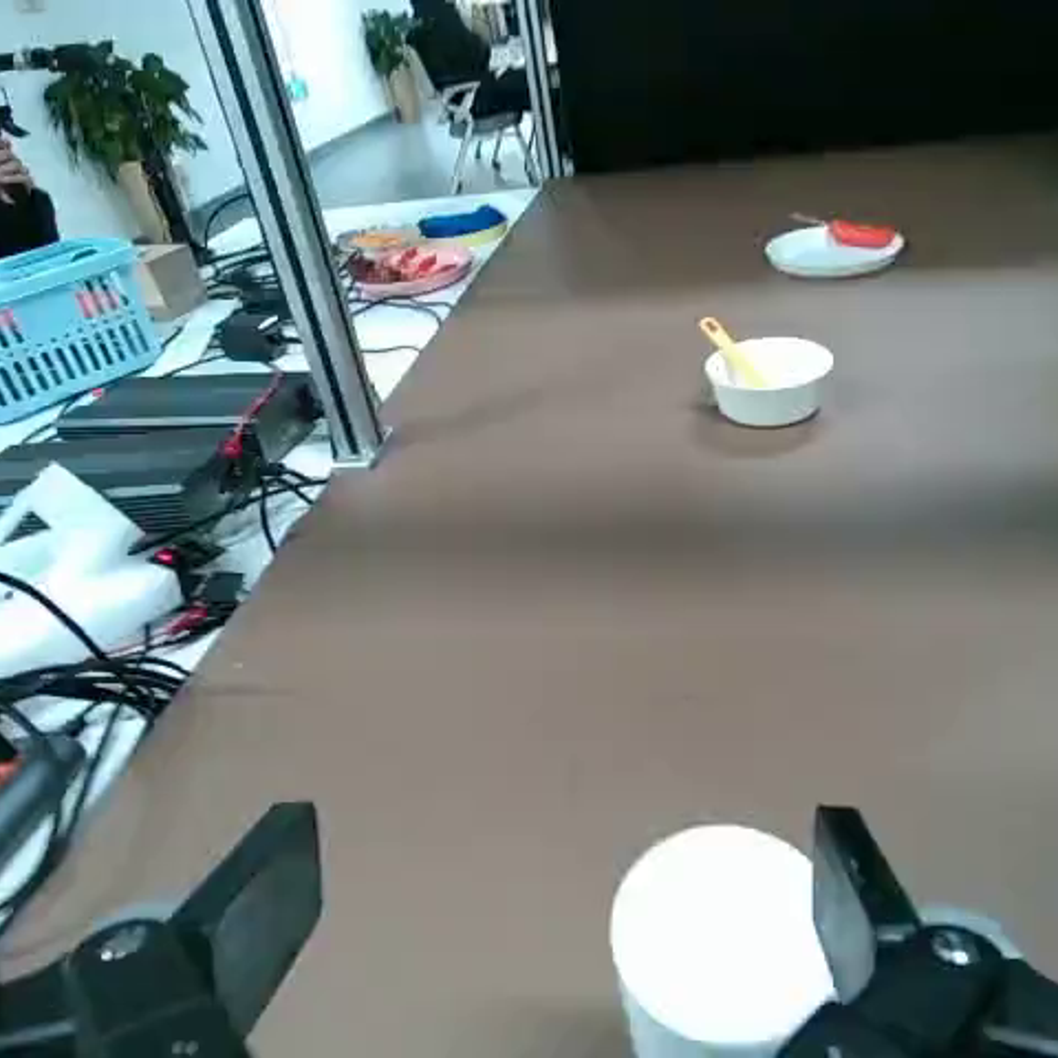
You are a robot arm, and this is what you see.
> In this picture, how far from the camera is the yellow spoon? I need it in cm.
88.1
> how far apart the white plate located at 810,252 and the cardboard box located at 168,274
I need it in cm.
99.0
